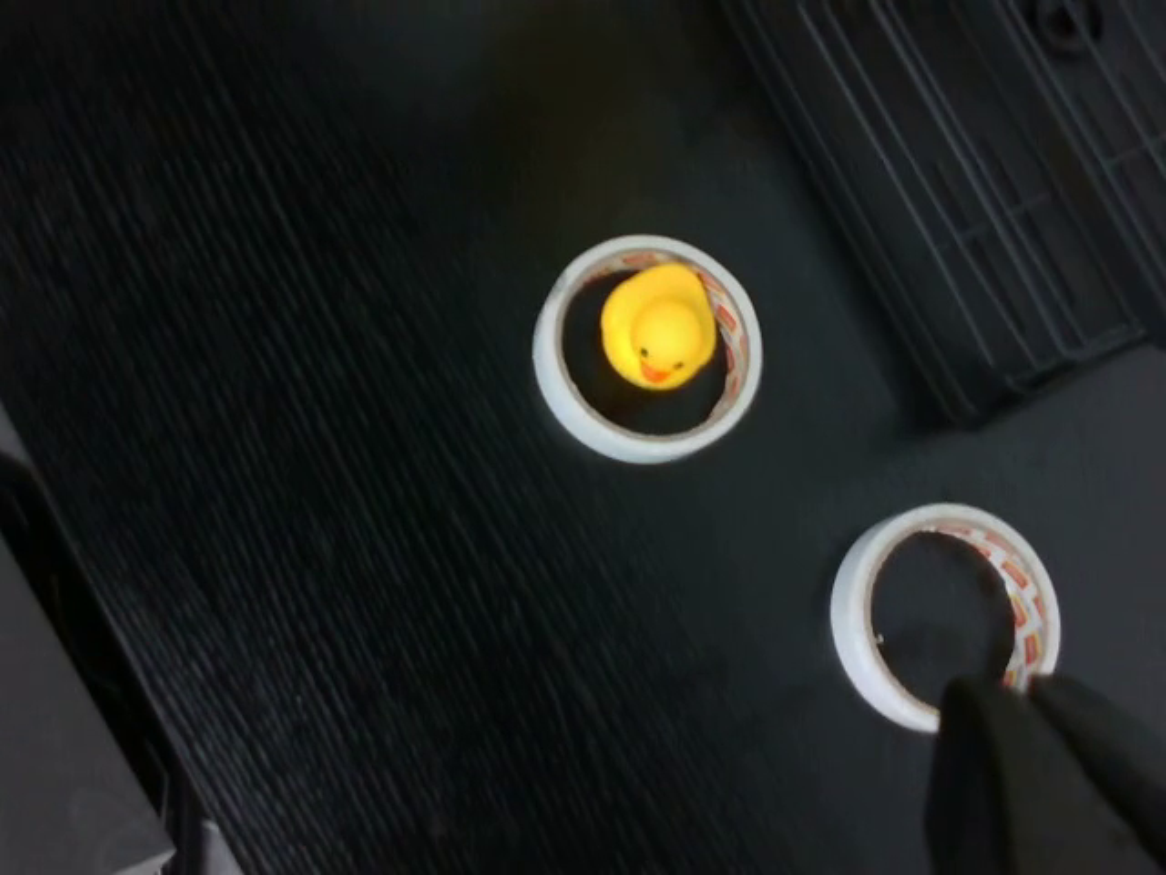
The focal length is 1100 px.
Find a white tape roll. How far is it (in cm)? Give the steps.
Pixel: (642, 250)
Edge pixels: (534, 349), (760, 349)
Size in pixels = 760 - 534 = 226 px
Physical size: about 9.6 cm
Depth = focal length * physical size / size in pixels = 1100 * 9.6 / 226 = 46.7 cm
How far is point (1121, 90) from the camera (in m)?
0.555
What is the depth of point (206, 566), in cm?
41.7
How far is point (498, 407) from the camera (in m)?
0.454
